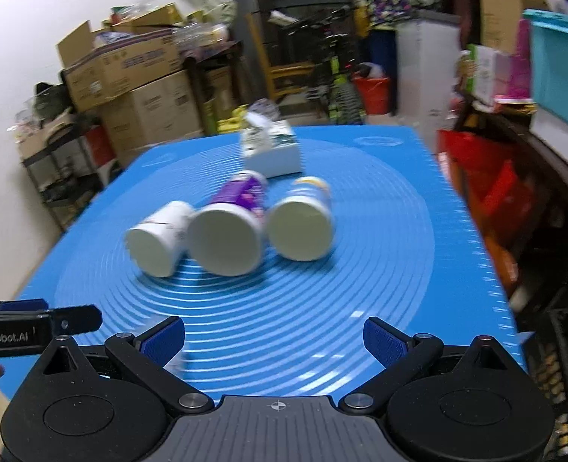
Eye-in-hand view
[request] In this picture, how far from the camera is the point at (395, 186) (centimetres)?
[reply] about 38.2 cm
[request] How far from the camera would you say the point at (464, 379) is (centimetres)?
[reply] about 5.3 cm
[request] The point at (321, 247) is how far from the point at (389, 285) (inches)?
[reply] about 3.0 in
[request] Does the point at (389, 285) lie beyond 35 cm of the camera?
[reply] no
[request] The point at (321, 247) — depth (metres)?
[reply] about 0.276 m
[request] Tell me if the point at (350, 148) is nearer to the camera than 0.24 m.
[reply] no
